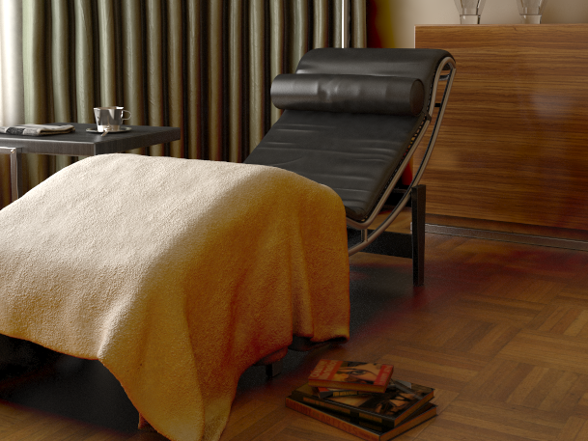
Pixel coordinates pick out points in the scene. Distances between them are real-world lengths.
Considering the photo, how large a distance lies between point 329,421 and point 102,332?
1.70 feet

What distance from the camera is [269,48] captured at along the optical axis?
3.92 metres

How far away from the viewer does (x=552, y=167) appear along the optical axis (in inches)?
132

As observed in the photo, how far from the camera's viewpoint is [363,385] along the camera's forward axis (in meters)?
1.92

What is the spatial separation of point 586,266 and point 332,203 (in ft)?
4.17

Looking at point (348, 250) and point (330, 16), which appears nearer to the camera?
point (348, 250)

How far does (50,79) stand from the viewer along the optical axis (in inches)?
147

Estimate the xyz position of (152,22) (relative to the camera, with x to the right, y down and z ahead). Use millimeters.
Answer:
(-619, -861, 3689)

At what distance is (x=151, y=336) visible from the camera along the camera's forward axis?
177 centimetres

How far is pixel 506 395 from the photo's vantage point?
6.65ft

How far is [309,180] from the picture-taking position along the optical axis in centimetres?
227

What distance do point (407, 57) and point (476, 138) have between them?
0.66 metres

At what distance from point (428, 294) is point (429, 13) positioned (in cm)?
169

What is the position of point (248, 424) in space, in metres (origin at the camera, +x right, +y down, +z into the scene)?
(-0.10, 0.43, 1.91)

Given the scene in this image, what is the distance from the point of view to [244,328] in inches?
80.3

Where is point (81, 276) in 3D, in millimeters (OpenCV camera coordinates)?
(-442, 113, 1838)

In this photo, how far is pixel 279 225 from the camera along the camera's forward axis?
2086 mm

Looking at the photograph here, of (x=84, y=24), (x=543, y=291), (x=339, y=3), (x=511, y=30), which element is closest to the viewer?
(x=543, y=291)

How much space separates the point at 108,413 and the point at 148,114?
203 centimetres

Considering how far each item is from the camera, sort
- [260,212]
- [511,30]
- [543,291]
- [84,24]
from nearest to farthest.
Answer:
[260,212] → [543,291] → [511,30] → [84,24]

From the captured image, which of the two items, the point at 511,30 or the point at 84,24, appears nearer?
the point at 511,30

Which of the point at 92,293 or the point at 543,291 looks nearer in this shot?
the point at 92,293

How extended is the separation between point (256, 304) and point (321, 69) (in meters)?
1.34
